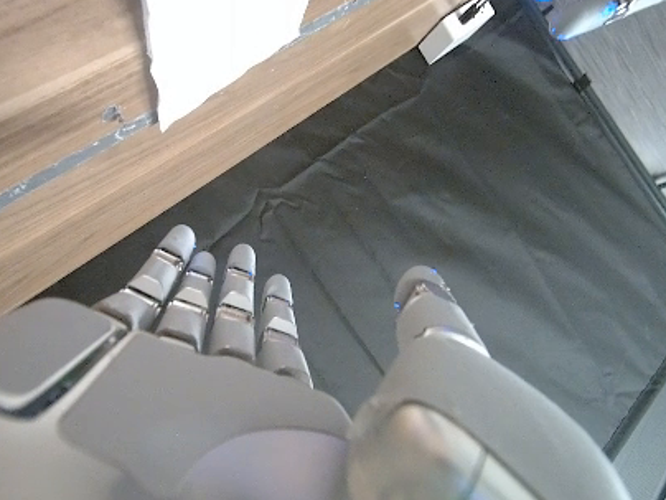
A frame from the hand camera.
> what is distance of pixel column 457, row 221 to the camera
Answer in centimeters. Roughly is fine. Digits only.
72
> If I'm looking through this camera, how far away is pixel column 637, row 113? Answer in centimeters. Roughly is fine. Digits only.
173
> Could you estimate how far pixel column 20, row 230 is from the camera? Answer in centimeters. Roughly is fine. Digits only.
25
